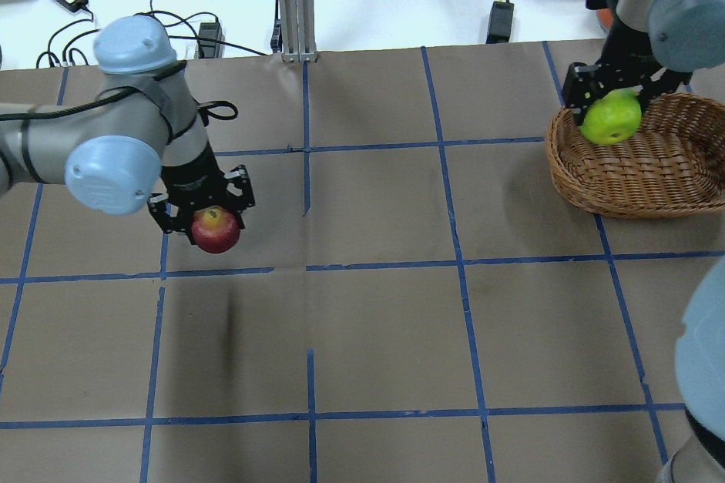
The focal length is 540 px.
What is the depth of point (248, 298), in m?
0.868
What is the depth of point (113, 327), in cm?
86.2
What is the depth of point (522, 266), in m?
0.865
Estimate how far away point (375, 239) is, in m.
0.901
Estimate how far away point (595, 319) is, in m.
0.828
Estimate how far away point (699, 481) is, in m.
0.310
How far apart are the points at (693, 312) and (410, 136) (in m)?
0.735
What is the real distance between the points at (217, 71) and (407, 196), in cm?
46.8
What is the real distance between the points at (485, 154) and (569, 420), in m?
0.464
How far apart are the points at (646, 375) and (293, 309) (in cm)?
52.7
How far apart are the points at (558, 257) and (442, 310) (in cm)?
21.2
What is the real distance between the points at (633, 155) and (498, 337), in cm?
40.8
